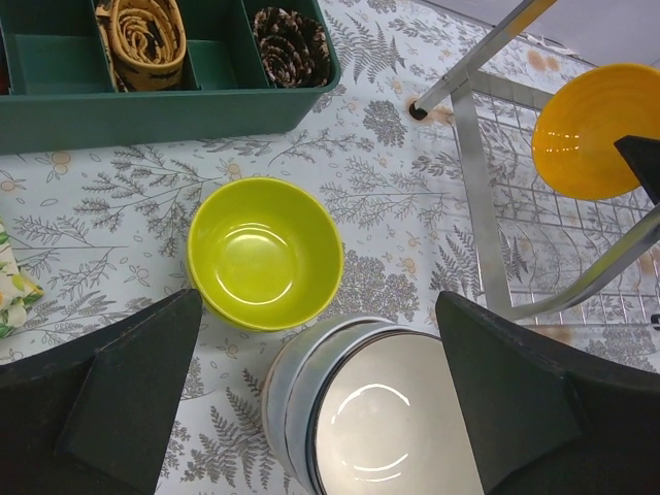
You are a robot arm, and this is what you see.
the yellow bowl at pixel (x=608, y=103) offset left or right	28 cm to the right
camera range to the yellow bowl at pixel (x=608, y=103)	38 cm
